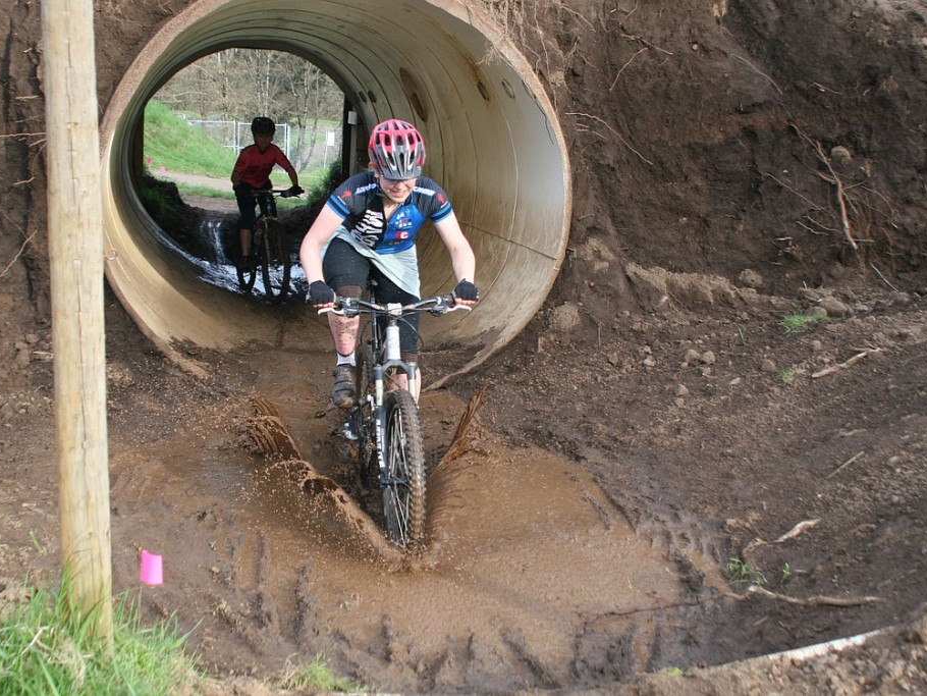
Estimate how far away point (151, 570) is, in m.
3.04
